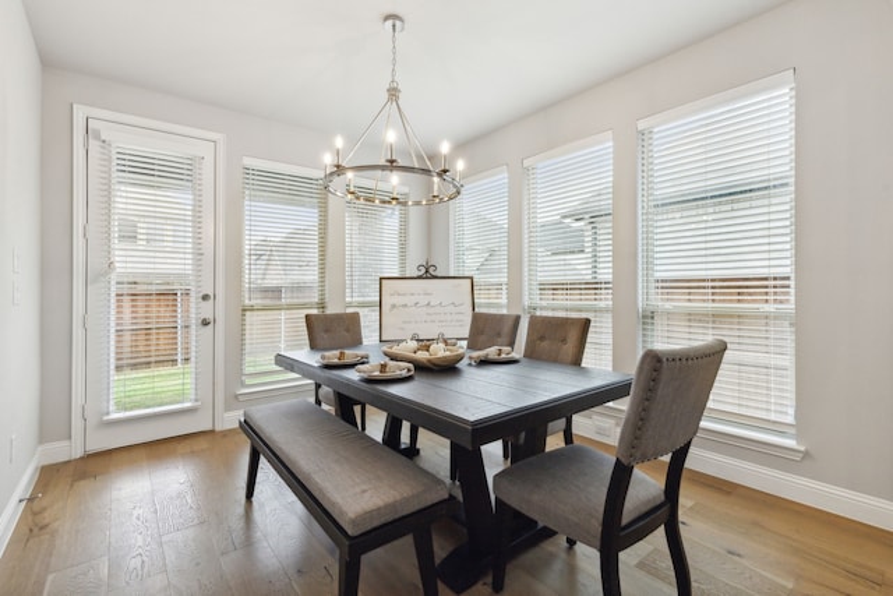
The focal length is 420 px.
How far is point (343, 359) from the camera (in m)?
2.334
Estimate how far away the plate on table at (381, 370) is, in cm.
199.2
